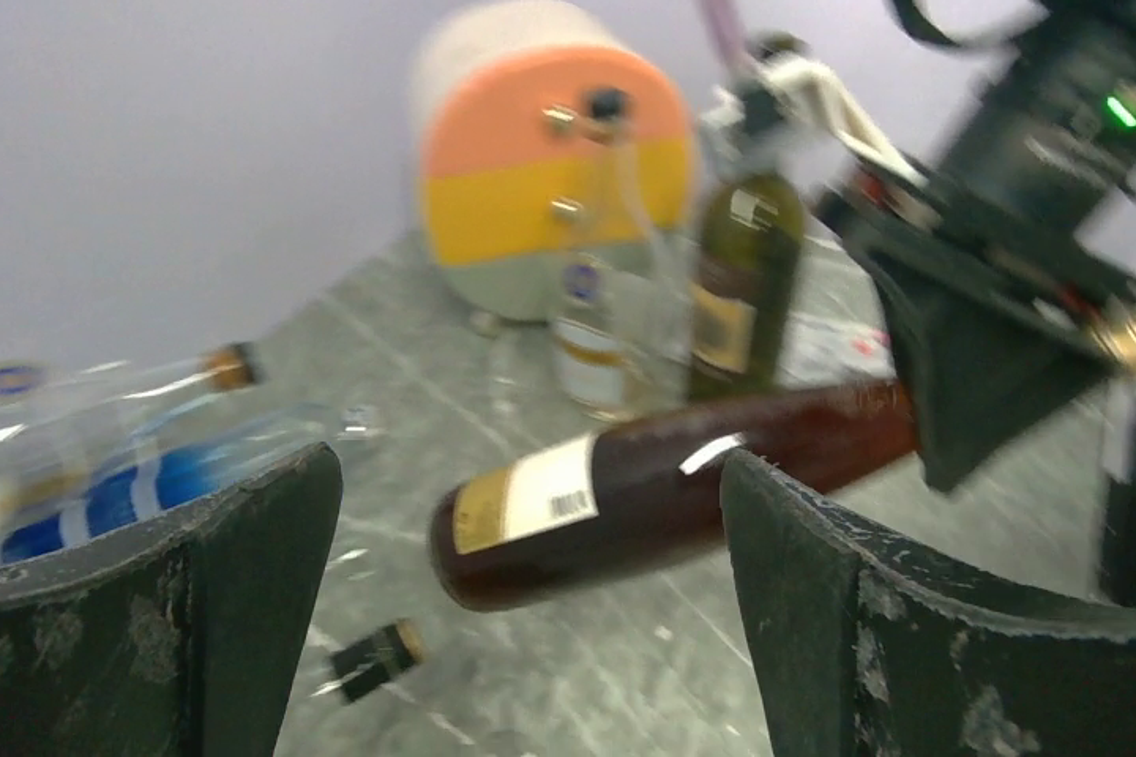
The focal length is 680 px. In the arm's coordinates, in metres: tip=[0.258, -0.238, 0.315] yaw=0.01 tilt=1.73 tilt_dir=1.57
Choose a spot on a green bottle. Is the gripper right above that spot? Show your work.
Green bottle: at (747, 284)
Where the gripper would land: below the image
Gap right in the image ≈ 0.114 m
Gap up in the image ≈ 0.265 m
Image right, in the arm's axes = (cos(yaw), sin(yaw)) = (cos(0.01), sin(0.01)) = (1.000, 0.010)
Image up, in the arm's axes = (-sin(yaw), cos(yaw)) = (-0.010, 1.000)
Move = gap right × image right + gap up × image up = 0.114 × (1.000, 0.010) + 0.265 × (-0.010, 1.000) = (0.111, 0.266) m
Target = tip + move = (0.258, -0.238) + (0.111, 0.266) = (0.369, 0.028) m
Distance to move = √(0.111² + 0.266²) = 0.288 m
Lined up (within 0.02 m)? 0.288 ≥ 0.02, so no
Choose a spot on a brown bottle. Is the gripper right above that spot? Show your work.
Brown bottle: at (631, 497)
Where the gripper would land: below the image
Gap right in the image ≈ 0.028 m
Gap up in the image ≈ 0.086 m
Image right, in the arm's axes = (cos(yaw), sin(yaw)) = (cos(0.01), sin(0.01)) = (1.000, 0.010)
Image up, in the arm's axes = (-sin(yaw), cos(yaw)) = (-0.010, 1.000)
Move = gap right × image right + gap up × image up = 0.028 × (1.000, 0.010) + 0.086 × (-0.010, 1.000) = (0.027, 0.086) m
Target = tip + move = (0.258, -0.238) + (0.027, 0.086) = (0.285, -0.152) m
Distance to move = √(0.027² + 0.086²) = 0.090 m
Lined up (within 0.02 m)? 0.090 ≥ 0.02, so no
